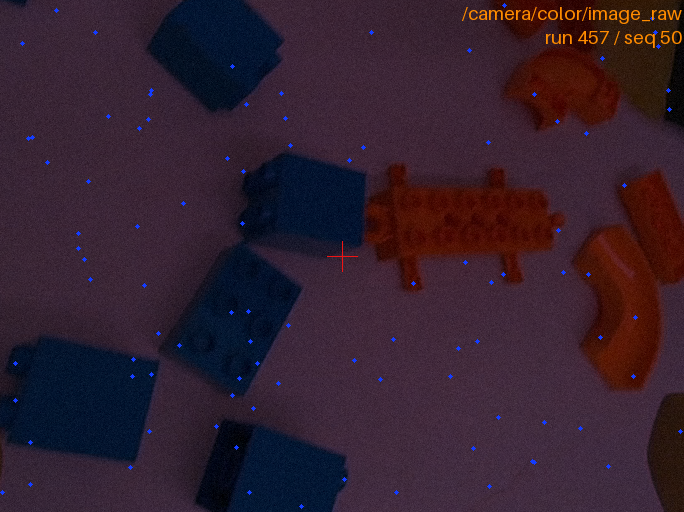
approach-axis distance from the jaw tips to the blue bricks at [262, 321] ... 128 millimetres.
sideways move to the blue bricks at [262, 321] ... 21 millimetres left.
